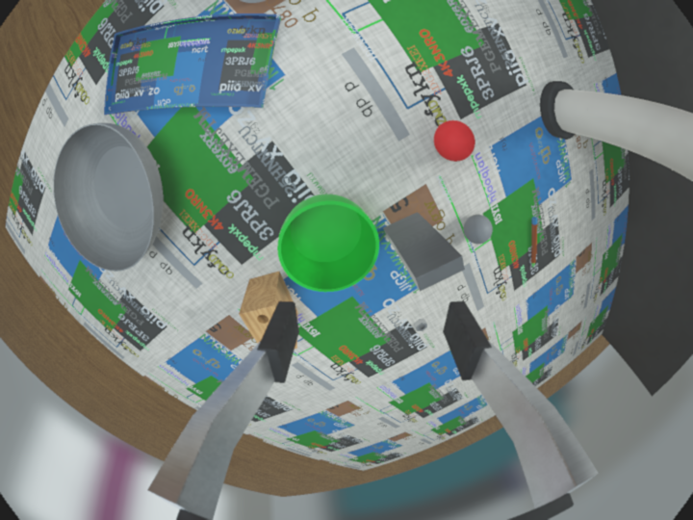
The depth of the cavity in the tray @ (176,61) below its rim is 0.4 inches.
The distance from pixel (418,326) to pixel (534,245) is 9.6 inches.
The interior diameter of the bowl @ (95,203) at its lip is 6.8 inches.
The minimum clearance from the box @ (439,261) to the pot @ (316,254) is 0.7 inches.
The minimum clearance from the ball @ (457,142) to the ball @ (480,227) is 3.2 inches.
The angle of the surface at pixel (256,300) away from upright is 0°.
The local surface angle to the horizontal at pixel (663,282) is 90°.
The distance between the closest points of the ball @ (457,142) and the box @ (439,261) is 2.9 inches.
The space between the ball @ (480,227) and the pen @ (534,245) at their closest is 4.1 inches.
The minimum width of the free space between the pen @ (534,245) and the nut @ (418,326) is 8.7 inches.
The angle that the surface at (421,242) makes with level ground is 90°.
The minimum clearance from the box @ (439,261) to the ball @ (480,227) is 2.3 inches.
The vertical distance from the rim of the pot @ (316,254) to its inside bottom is 1.9 inches.
